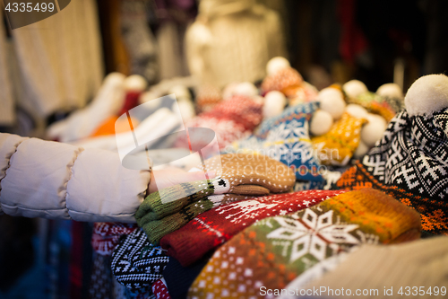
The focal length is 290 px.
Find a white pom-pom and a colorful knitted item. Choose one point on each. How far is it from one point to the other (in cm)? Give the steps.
White pom-pom: pixel (331, 101), depth ≈ 50.9 cm
Colorful knitted item: pixel (303, 243), depth ≈ 27.2 cm
Offset in the image plane ≈ 20.6 cm
Depth offset = 50.9 − 27.2 = 23.7 cm
Straight-line distance = √(offset in the image plane² + depth offset²) = √(20.6² + 23.7²) = 31.4 cm
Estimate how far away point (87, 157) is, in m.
0.379
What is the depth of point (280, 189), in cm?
41.5
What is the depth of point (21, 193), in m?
0.362
